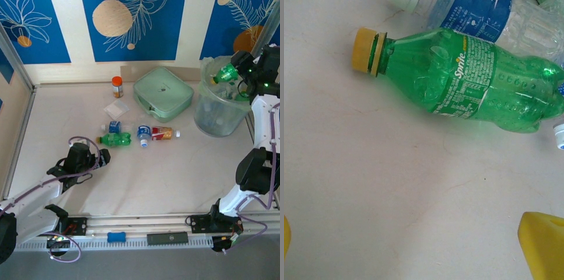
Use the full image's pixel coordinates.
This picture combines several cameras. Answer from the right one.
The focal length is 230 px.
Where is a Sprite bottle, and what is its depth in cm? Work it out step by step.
Pixel: (469, 78)
Endpoints: (450, 115), (469, 36)
Size in the image = sqrt((469 - 450)^2 + (115 - 36)^2) = 81 px
Physical size: about 5.5 cm
Distance from the camera = focal length * physical size / size in the image = 230 * 5.5 / 81 = 15.6 cm
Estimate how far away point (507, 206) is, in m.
0.211
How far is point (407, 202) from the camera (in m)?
0.171
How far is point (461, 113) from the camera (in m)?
0.169
